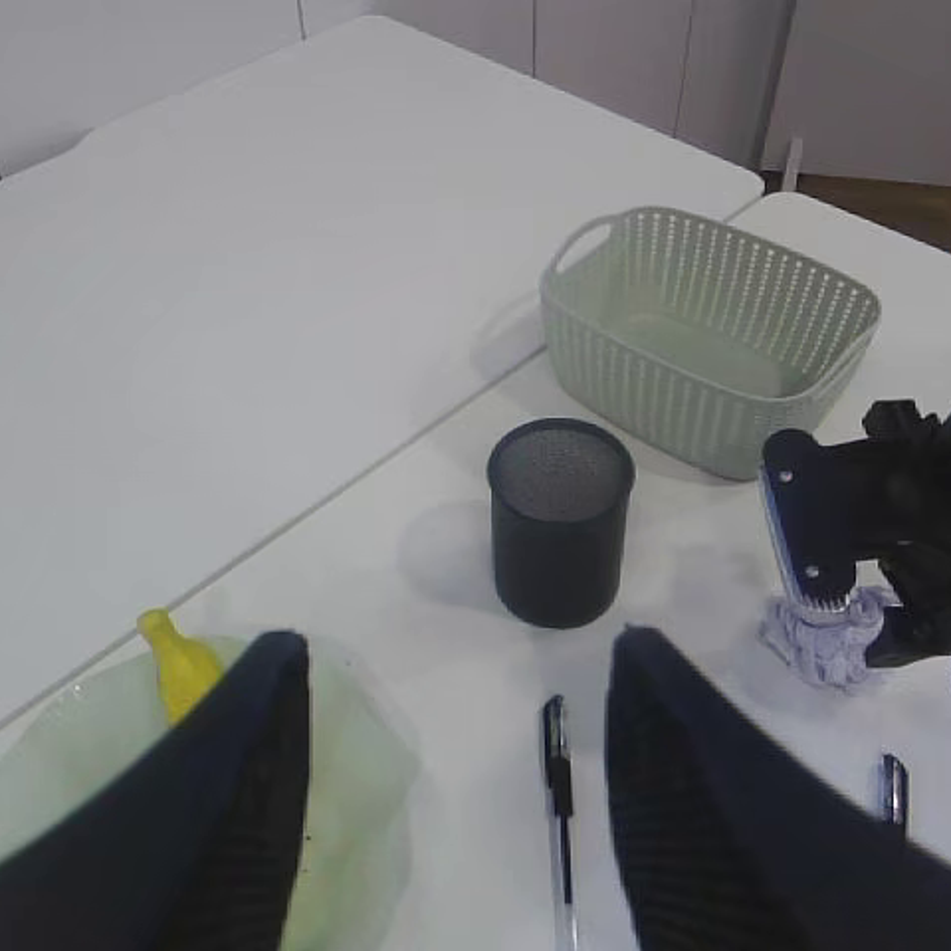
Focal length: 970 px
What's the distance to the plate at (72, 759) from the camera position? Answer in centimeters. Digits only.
52.0
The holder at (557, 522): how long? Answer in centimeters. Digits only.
12.8
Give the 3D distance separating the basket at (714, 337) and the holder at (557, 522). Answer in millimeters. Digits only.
304
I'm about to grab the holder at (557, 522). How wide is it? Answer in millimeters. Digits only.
74
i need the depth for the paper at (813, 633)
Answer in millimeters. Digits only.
546
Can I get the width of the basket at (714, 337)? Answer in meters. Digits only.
0.214
